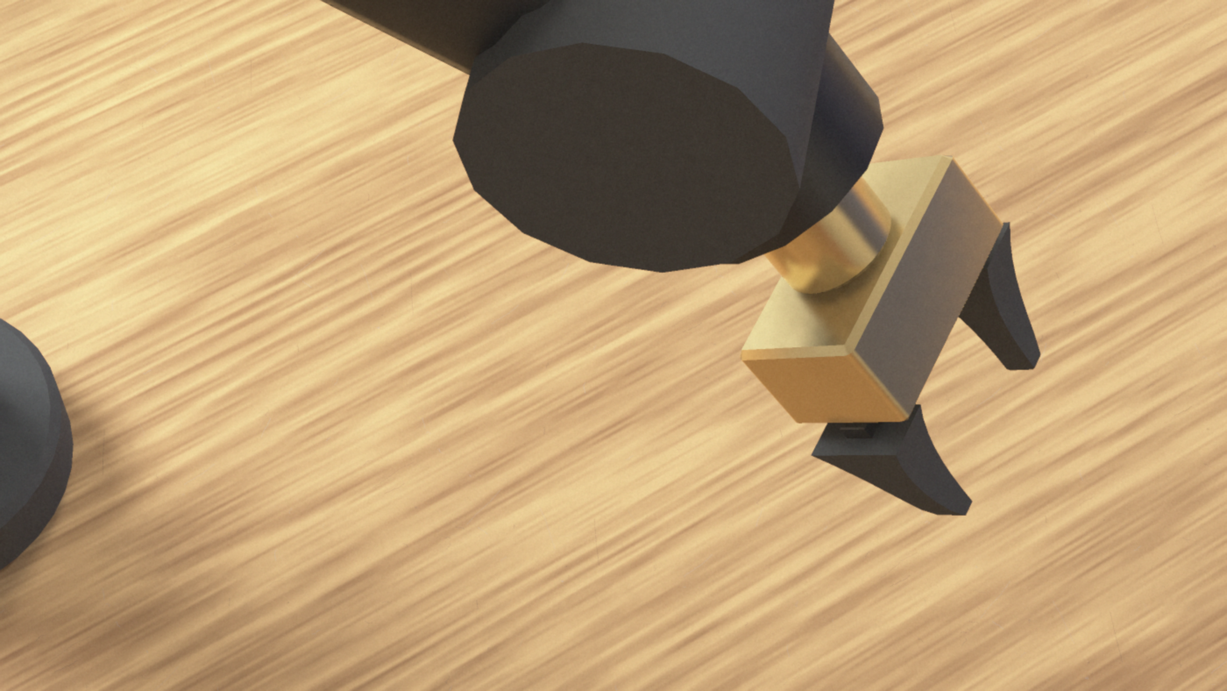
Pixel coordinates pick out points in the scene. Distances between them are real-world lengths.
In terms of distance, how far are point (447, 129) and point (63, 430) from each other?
0.249 metres

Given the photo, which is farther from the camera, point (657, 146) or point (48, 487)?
point (48, 487)

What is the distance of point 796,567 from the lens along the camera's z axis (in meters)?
1.012

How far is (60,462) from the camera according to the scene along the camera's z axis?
1020 millimetres

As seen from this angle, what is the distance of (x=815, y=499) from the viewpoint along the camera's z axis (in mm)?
1032

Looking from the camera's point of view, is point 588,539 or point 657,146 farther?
point 588,539

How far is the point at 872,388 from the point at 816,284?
0.041 metres

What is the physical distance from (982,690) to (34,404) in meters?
0.424

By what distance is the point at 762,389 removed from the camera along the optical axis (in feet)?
3.493

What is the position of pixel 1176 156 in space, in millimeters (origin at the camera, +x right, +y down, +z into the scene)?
(274, -92, 1141)

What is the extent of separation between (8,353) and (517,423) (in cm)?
22.7

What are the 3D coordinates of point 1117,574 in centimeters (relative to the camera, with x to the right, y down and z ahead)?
(21.7, 9.9, 101.0)

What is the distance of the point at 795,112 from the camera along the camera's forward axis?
704mm

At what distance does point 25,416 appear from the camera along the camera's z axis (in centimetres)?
101.6

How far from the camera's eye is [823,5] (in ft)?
2.424

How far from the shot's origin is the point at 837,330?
2.552ft

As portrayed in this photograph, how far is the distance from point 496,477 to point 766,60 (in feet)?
1.263

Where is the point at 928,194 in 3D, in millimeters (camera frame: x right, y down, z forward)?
(107, -52, 800)

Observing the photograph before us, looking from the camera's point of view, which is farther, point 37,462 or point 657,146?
point 37,462

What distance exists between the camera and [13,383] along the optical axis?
40.37 inches

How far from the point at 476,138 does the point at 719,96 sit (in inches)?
3.24
